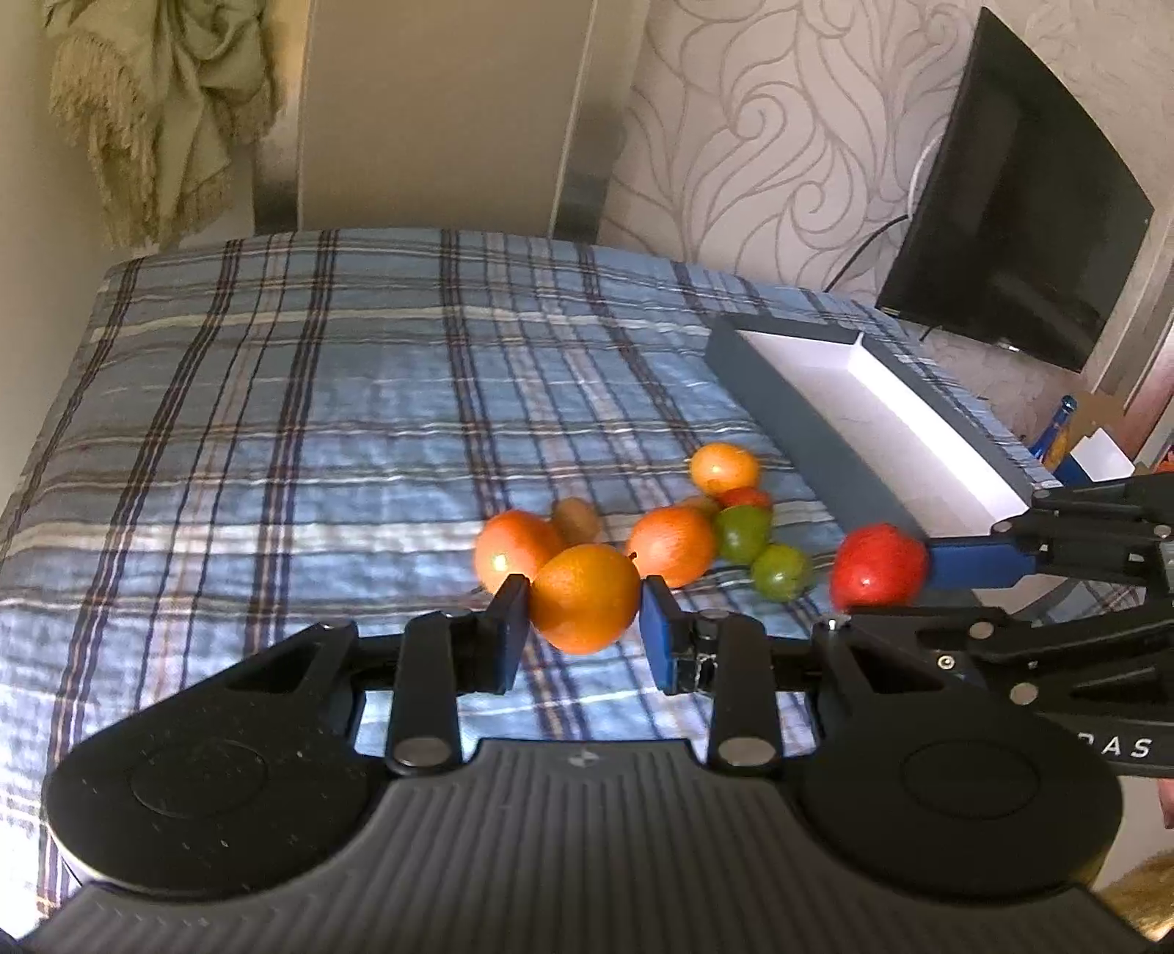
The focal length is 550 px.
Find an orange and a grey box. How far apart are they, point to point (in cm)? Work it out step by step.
Orange: at (585, 599), depth: about 14.0 cm
Grey box: at (778, 412), depth: about 34.6 cm
Difference across the image: about 14.5 cm
Depth difference = 34.6 - 14.0 = 20.6 cm
Total distance = sqrt(difference across the image^2 + depth difference^2) = sqrt(14.5^2 + 20.6^2) = 25.2 cm
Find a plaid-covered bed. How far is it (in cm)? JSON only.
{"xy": [294, 412], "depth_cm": 28.7}
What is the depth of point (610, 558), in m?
0.15
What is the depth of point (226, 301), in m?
0.36
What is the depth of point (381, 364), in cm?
34.0
